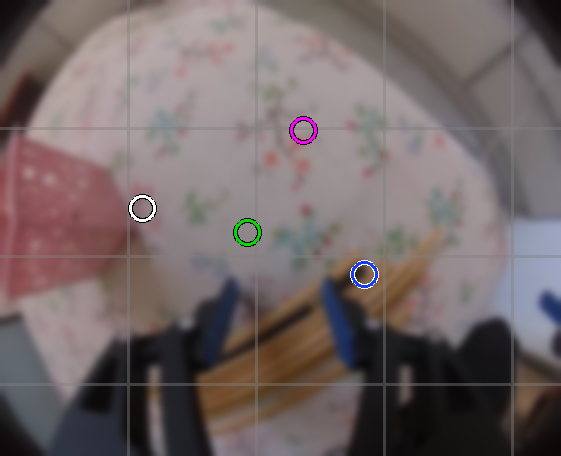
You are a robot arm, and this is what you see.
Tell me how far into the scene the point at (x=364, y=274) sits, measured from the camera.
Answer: about 0.128m
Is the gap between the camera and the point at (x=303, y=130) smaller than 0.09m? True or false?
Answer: false
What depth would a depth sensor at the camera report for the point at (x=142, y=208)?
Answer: about 0.132m
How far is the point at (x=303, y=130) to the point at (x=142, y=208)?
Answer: about 0.124m
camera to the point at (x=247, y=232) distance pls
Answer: about 0.130m
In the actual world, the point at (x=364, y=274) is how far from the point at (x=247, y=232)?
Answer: about 0.078m
